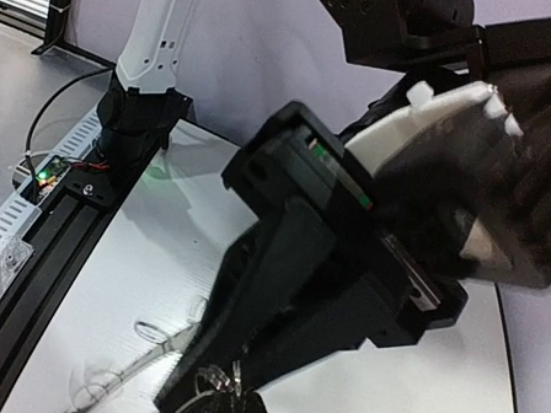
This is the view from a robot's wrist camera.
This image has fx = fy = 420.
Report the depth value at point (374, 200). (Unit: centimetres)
roughly 14 cm
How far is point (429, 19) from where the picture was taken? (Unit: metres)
roughly 0.18 m
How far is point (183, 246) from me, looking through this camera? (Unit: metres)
roughly 0.53 m
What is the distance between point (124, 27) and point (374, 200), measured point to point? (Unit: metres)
roughly 0.68 m
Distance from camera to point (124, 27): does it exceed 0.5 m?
yes
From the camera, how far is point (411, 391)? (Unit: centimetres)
roughly 53 cm
